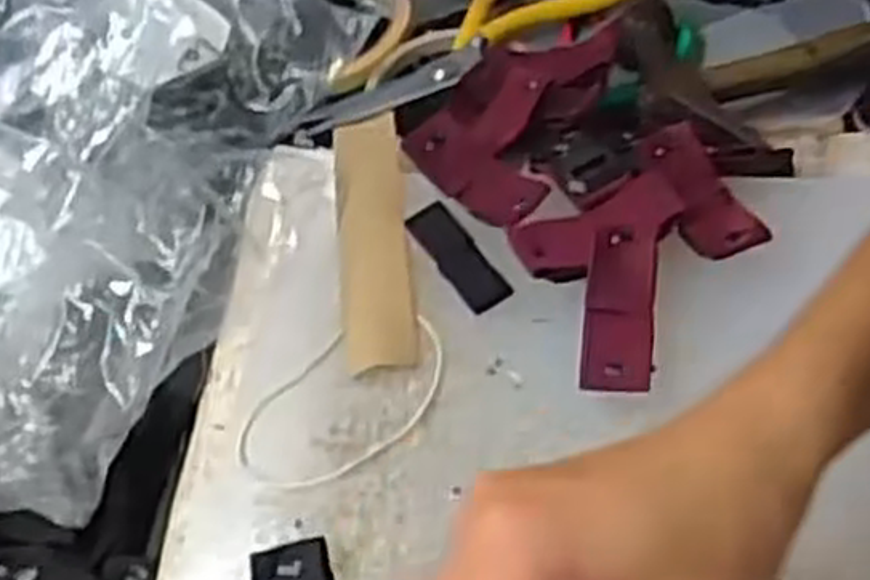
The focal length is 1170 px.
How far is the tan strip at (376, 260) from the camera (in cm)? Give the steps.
Opposite edges: (361, 122), (385, 369)
True size ≈ 9.9 cm
Size in the image = √((385 − 361)² + (369 − 122)²) = 248 px
Depth = focal length × true size ÷ size in the image = 1170 × 9.9 ÷ 248 = 46.7 cm
